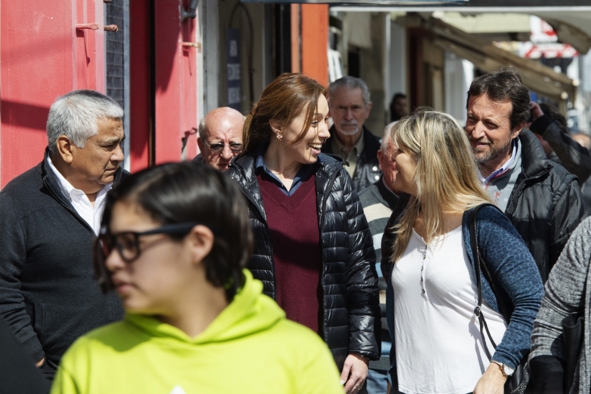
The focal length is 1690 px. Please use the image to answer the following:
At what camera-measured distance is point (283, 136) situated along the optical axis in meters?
7.08

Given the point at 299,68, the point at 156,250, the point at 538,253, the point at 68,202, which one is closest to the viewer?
the point at 156,250

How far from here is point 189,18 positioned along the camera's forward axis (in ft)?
41.1

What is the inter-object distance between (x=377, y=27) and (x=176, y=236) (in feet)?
91.7

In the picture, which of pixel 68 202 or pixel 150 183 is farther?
pixel 68 202

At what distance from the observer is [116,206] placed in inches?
136

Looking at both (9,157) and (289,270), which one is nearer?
(289,270)

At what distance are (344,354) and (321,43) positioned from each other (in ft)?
45.2

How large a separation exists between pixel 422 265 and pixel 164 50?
5.90 meters

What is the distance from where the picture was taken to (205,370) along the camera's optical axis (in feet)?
11.3

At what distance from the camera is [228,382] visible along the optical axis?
3.43 m

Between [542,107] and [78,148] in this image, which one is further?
[542,107]

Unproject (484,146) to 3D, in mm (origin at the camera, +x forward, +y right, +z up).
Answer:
(7984, 896, 237)

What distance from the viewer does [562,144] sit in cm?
1102

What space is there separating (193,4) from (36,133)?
13.9 feet

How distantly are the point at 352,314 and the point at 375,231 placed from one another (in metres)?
1.96

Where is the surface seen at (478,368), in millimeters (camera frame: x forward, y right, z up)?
(6109, 664, -620)

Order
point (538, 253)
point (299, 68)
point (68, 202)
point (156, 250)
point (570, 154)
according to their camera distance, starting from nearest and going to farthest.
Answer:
1. point (156, 250)
2. point (68, 202)
3. point (538, 253)
4. point (570, 154)
5. point (299, 68)

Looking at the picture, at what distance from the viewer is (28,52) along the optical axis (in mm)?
8117

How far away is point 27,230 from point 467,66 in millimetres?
54722

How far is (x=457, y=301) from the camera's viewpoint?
6.11 m

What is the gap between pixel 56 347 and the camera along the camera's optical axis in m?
6.30

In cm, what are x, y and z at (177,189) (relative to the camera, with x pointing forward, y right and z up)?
(340, -24, 1)
